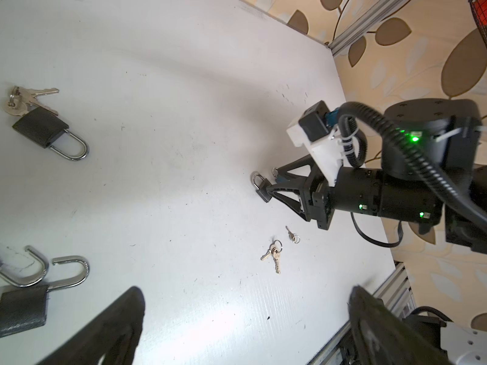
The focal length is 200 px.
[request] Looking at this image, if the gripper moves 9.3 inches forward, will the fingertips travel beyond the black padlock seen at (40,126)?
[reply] yes
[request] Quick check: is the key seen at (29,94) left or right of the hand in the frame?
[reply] left
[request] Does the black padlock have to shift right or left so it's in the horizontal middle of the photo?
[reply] right
